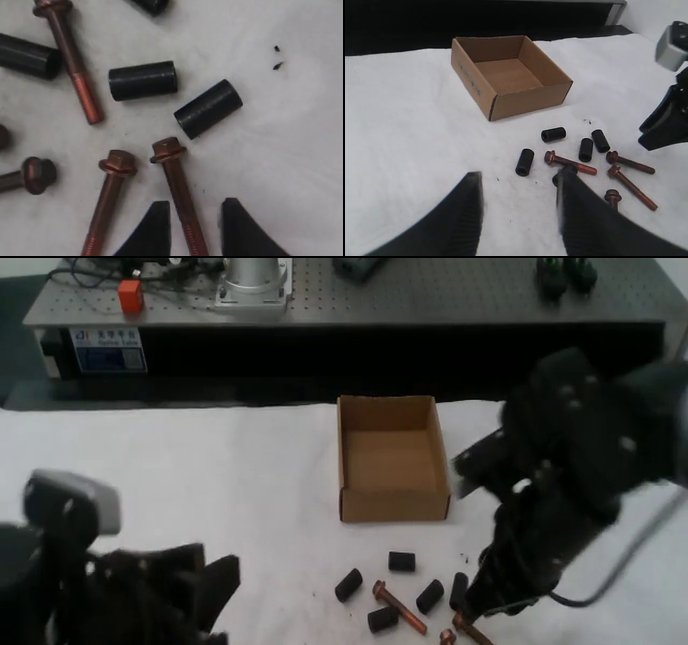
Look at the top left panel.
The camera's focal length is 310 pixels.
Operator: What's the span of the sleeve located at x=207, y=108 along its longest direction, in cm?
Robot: 3.2 cm
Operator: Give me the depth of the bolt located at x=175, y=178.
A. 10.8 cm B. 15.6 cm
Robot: B
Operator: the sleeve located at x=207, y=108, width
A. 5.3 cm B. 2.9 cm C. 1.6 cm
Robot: C
